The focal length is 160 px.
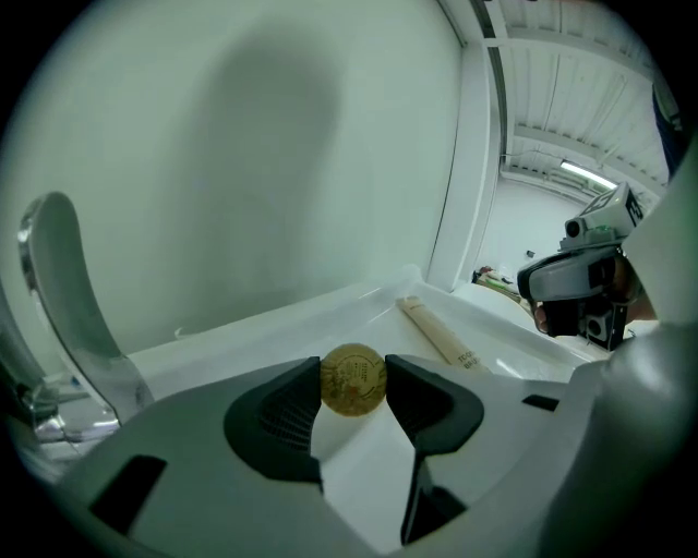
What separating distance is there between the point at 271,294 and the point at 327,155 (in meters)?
0.285

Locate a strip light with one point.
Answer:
(589, 176)

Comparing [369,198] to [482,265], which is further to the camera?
[482,265]

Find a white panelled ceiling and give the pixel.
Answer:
[578, 65]

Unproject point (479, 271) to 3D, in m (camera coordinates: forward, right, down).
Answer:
(3.316, 3.043, -0.159)

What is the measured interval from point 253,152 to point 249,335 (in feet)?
0.801

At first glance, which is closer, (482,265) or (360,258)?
(360,258)

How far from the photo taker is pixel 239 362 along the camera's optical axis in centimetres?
12.0

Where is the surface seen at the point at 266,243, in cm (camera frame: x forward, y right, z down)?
(25.2, -13.9, -5.8)

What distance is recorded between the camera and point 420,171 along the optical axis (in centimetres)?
53.8

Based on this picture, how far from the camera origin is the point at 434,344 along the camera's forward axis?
0.202 metres

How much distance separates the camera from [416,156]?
1.587 feet

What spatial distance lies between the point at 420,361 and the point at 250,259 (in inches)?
10.52

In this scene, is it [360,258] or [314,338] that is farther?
[360,258]

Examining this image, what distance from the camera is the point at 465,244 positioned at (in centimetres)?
93.9

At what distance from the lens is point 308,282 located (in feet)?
1.138

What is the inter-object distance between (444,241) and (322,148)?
1019mm

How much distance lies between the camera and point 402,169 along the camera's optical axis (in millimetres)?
455

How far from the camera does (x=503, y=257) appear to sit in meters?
3.018

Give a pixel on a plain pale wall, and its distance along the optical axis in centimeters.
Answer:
[240, 164], 17.7 centimeters
